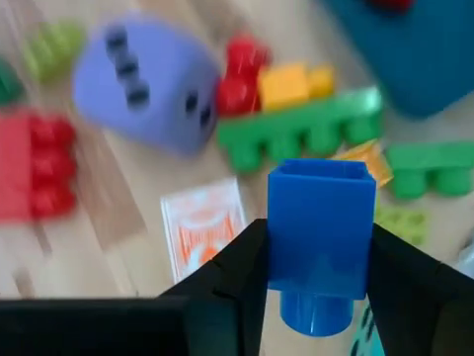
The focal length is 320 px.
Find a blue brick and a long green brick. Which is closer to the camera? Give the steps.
Blue brick: at (321, 189), depth ≈ 9.2 cm
Long green brick: at (339, 118), depth ≈ 23.8 cm
Compare the depths: 9.2 < 23.8
Closer to the camera: blue brick
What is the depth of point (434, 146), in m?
0.225
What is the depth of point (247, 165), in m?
0.250
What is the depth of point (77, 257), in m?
0.285
